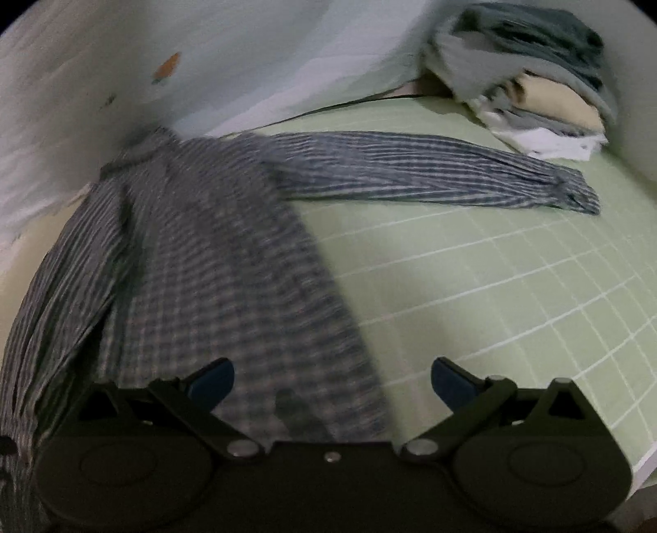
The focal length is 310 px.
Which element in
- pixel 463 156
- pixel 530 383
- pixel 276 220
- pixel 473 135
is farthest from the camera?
pixel 473 135

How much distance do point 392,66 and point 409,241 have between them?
44.2cm

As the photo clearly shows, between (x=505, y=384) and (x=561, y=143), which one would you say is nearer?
(x=505, y=384)

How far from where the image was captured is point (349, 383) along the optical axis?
17.8 cm

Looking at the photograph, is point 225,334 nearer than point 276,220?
Yes

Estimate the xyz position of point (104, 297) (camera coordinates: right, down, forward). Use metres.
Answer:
(-0.213, 0.010, 0.221)

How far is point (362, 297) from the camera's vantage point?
0.725 ft

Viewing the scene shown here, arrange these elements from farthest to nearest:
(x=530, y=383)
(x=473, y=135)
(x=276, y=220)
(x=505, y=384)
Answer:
(x=473, y=135) → (x=276, y=220) → (x=530, y=383) → (x=505, y=384)

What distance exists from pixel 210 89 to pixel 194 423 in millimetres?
566

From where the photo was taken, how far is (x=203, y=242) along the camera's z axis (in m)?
0.281

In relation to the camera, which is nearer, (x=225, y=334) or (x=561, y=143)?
(x=225, y=334)

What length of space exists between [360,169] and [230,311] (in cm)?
22.0

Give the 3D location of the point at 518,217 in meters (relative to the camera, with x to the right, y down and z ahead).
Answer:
(0.182, -0.068, 0.263)

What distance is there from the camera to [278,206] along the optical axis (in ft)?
0.931

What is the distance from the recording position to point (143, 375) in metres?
0.192

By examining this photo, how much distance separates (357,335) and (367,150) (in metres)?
0.257

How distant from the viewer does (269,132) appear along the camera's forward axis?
0.476m

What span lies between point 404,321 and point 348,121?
1.317ft

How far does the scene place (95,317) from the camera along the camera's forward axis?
0.680 ft

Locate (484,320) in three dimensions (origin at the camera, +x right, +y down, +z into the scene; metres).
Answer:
(0.103, 0.024, 0.195)

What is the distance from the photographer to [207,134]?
1.636 ft

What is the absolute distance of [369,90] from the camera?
0.503 meters

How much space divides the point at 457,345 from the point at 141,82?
23.57 inches
